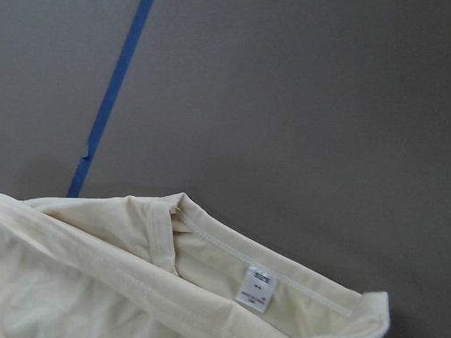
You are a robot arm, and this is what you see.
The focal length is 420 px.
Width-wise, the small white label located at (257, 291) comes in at 2 cm.
